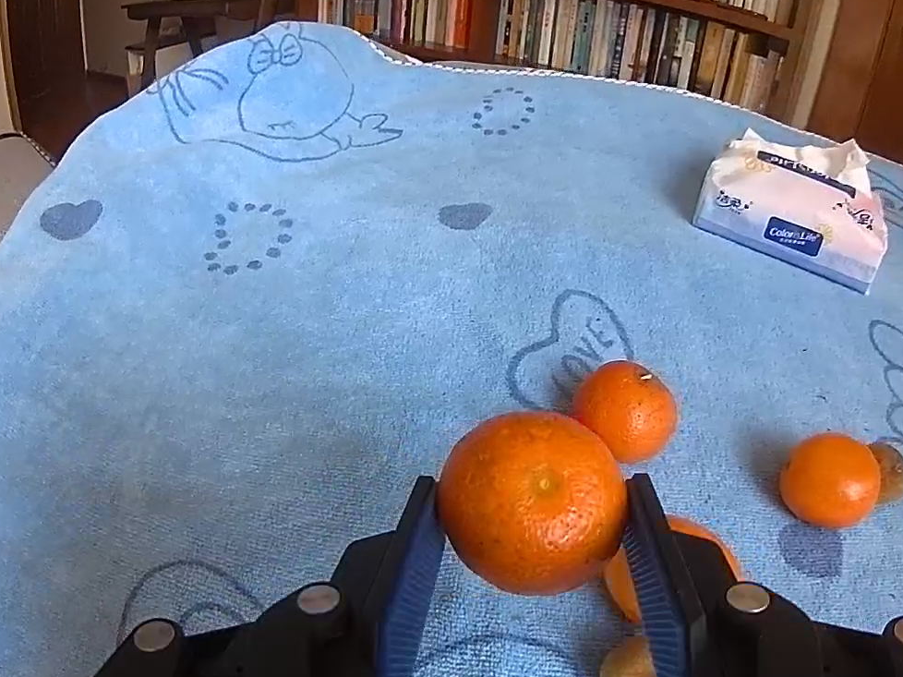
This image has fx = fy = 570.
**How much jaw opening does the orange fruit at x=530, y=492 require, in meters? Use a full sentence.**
A gripper closing on the orange fruit at x=530, y=492 needs an opening of about 0.036 m.

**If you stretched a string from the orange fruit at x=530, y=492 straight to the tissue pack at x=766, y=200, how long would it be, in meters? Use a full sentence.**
The real-world distance between the orange fruit at x=530, y=492 and the tissue pack at x=766, y=200 is approximately 0.291 m.

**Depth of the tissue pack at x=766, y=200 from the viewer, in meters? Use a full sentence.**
The estimated depth of the tissue pack at x=766, y=200 from the camera is 0.325 m.

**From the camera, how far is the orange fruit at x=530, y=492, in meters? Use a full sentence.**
The estimated depth of the orange fruit at x=530, y=492 from the camera is 0.101 m.

